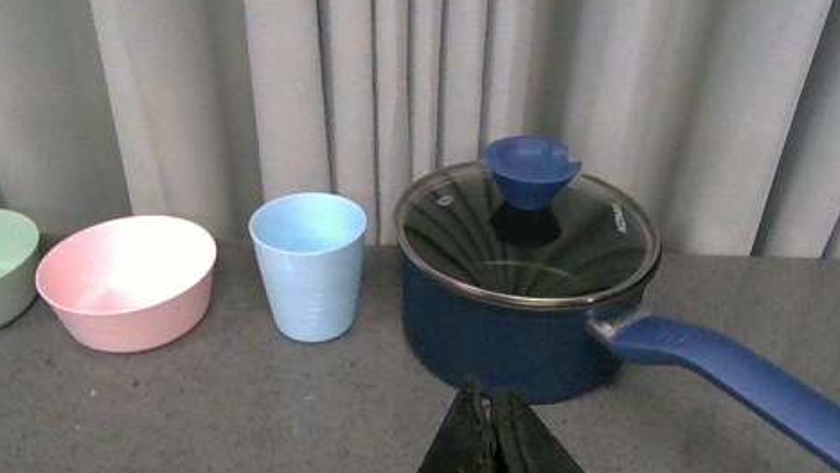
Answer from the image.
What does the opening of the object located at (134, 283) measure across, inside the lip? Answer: 12 centimetres
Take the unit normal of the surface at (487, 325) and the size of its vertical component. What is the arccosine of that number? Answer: 85 deg
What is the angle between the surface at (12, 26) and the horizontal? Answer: 86 deg
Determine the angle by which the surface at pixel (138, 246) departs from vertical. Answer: 38 deg
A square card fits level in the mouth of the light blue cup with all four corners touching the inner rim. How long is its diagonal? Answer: 8 centimetres
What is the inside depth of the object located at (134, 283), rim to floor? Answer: 4 centimetres
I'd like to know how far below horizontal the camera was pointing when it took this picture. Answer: 31 deg
